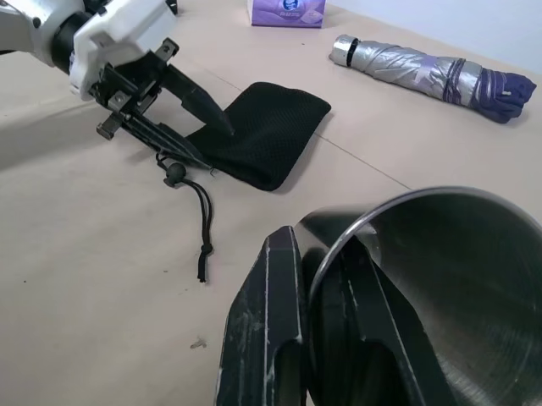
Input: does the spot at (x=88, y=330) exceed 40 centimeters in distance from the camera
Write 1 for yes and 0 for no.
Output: 0
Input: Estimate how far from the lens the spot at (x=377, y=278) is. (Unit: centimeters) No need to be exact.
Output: Close to 7 centimeters.
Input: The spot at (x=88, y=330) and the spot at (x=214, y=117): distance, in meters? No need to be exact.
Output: Roughly 0.18 meters in a straight line.
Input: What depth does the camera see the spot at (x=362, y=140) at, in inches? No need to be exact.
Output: Estimated at 13 inches.
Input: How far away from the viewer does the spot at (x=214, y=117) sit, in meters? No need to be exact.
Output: Depth: 0.28 meters.
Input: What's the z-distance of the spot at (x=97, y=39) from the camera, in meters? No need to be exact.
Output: Close to 0.21 meters.
